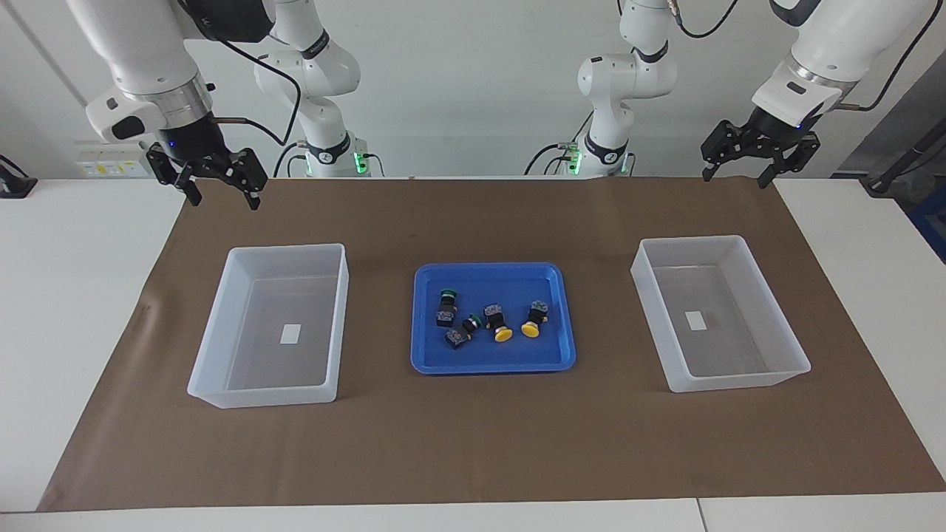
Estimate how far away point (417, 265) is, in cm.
106.7
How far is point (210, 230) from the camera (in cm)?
111.3
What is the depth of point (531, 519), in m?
0.770
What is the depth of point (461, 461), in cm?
81.9
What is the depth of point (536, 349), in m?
0.949
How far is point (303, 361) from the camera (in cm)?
92.2
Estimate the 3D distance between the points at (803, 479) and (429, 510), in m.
0.674
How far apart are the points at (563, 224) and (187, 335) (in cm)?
88.9
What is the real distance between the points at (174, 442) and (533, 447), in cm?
65.3
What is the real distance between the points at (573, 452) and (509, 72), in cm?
136.1
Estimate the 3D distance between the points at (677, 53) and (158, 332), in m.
1.814
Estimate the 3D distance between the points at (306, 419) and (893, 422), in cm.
113.6
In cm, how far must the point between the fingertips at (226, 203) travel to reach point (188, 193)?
5.1
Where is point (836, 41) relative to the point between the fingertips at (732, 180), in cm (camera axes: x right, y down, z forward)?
-1.4, -11.4, -22.9
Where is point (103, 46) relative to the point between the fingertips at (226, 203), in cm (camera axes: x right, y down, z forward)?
0.4, -12.8, -24.0
